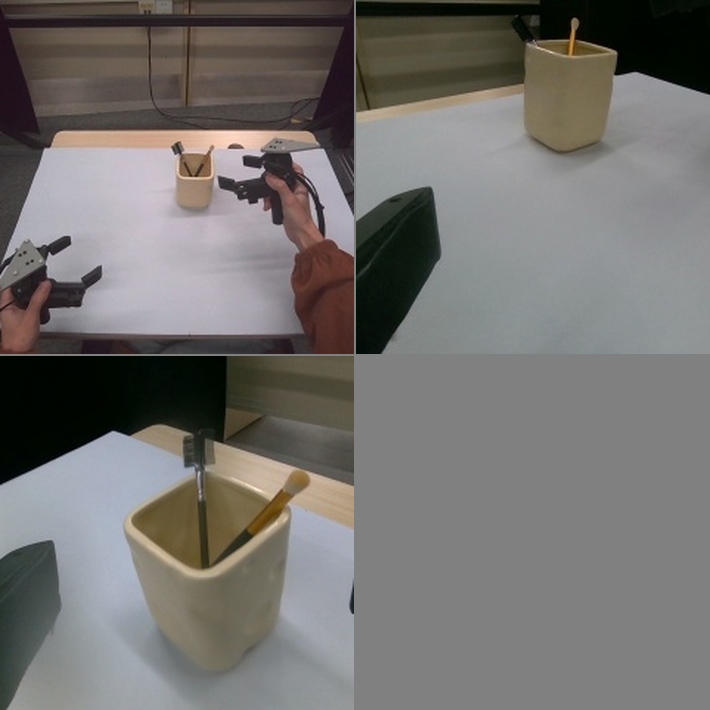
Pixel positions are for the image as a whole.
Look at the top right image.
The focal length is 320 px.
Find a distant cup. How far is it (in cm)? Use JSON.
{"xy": [567, 95], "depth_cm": 32.8}
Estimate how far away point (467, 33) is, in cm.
155.5
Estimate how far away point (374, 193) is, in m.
0.279
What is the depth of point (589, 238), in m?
0.254
